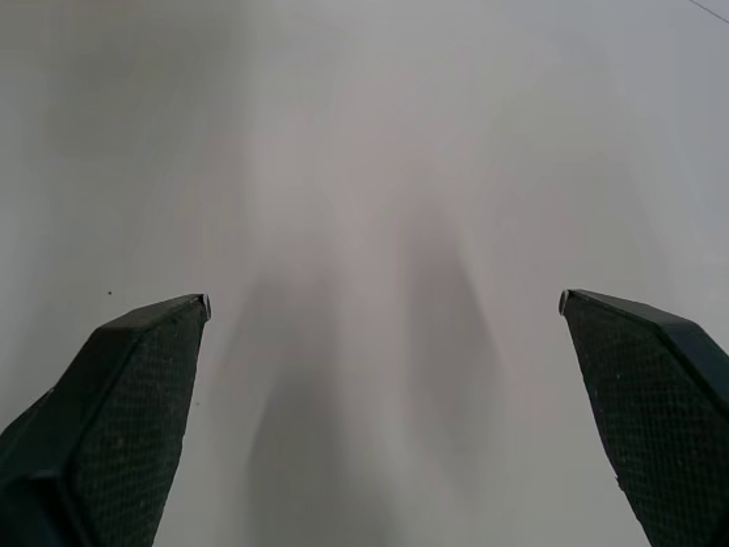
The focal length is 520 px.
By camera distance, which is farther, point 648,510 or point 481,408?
point 481,408

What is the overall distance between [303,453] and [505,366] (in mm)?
56

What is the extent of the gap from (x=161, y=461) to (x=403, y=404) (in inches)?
2.46

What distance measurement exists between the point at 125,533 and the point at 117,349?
24 millimetres

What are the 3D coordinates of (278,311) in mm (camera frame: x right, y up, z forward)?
(-22, -10, 132)

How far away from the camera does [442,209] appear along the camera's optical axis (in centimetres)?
15.9

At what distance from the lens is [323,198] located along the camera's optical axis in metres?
0.152

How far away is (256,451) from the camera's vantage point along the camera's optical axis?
11.3cm

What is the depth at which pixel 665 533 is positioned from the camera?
0.225ft

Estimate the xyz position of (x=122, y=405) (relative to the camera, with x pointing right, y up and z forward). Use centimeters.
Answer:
(-3.1, -1.7, 6.5)

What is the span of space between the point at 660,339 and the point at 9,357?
128 millimetres

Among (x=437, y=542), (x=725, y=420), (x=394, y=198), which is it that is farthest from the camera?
(x=394, y=198)

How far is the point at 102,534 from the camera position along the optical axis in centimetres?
6.1

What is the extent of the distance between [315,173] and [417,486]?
92 mm

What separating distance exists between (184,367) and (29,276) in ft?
0.205

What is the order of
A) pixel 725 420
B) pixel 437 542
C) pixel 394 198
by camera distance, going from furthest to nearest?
pixel 394 198 > pixel 437 542 > pixel 725 420

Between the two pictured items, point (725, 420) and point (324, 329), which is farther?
point (324, 329)

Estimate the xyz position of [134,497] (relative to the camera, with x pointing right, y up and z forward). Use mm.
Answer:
(-31, -30, 68)

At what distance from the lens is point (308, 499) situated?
0.111m

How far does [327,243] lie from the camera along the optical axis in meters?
0.145

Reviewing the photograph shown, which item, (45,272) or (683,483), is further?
(45,272)

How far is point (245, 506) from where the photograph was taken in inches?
4.20

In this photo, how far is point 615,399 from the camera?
82 millimetres
